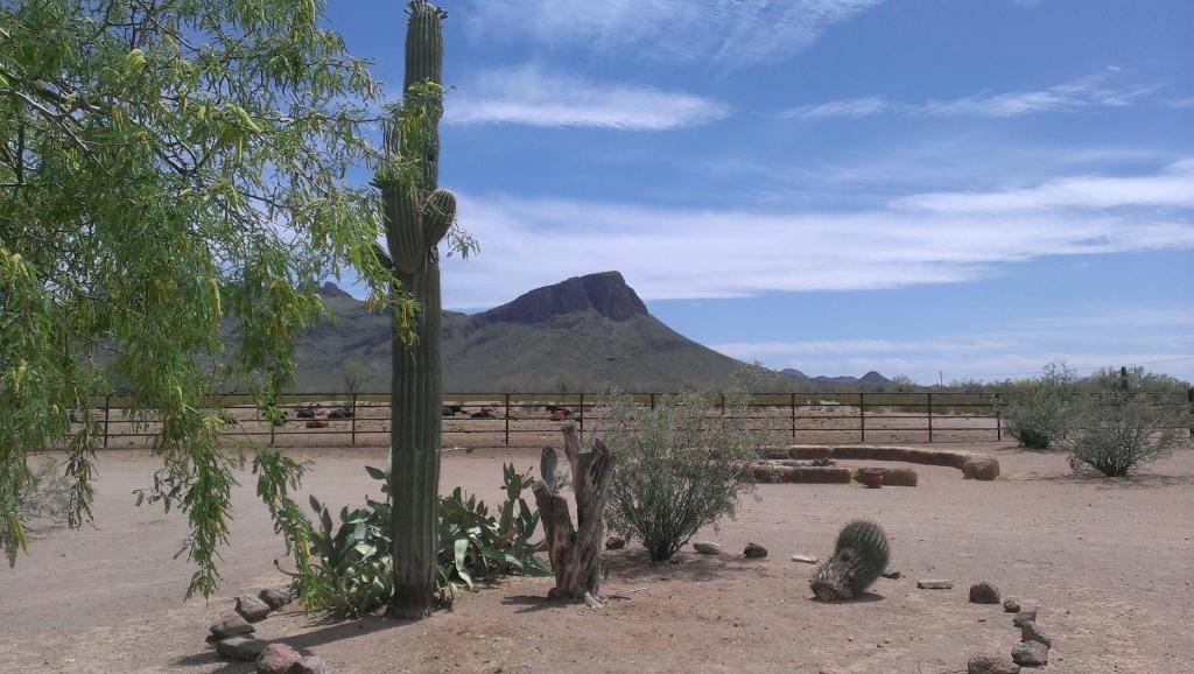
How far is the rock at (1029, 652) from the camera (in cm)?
623.0
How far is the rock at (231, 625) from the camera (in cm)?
718.6
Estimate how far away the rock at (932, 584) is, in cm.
885.2
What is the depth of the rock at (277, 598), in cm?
844.5
